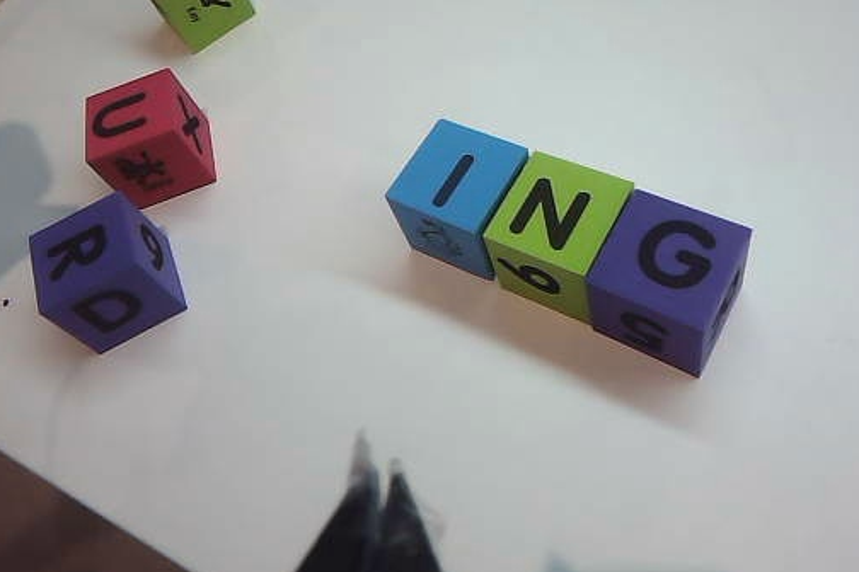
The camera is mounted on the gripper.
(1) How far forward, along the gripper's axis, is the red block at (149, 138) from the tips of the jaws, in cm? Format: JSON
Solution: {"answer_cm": 30.5}
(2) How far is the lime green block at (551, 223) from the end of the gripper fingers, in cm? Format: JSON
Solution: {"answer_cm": 24.5}
